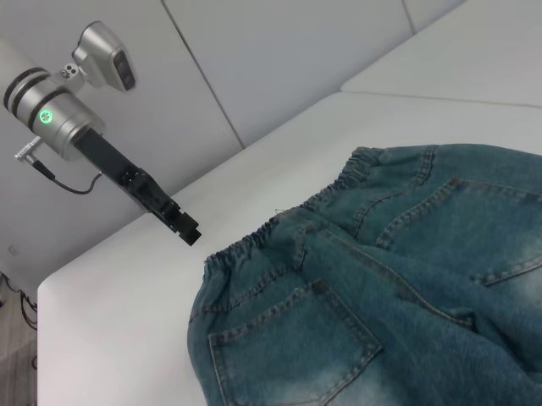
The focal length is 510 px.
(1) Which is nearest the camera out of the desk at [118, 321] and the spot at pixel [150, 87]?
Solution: It looks like the desk at [118, 321] is nearer.
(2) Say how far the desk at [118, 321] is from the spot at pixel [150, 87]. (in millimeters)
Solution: ~404 millimeters
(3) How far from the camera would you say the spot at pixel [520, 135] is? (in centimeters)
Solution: Close to 53.6 centimeters.
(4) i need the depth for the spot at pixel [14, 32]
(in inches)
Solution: That's 29.2 inches.
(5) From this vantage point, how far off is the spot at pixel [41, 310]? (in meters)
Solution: 0.735 meters or so.
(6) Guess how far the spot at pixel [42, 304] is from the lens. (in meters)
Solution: Close to 0.756 meters.
